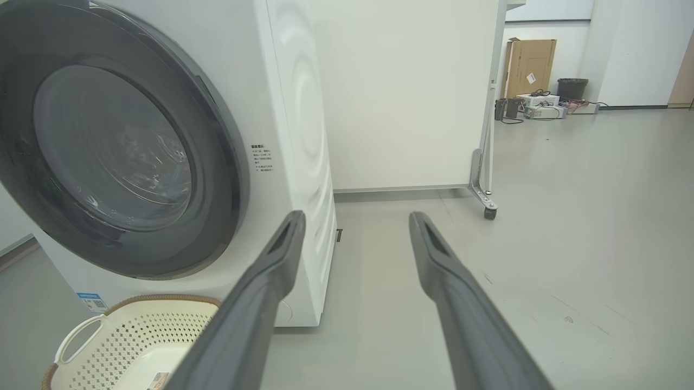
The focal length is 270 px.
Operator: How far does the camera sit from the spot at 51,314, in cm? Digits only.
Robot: 71.3
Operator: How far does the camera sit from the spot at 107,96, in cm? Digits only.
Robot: 40.2
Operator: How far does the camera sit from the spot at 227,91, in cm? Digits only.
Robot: 35.9
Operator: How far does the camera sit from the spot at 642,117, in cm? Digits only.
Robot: 194.7
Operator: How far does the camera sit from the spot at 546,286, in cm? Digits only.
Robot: 67.6
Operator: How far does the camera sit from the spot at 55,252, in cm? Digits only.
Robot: 52.7
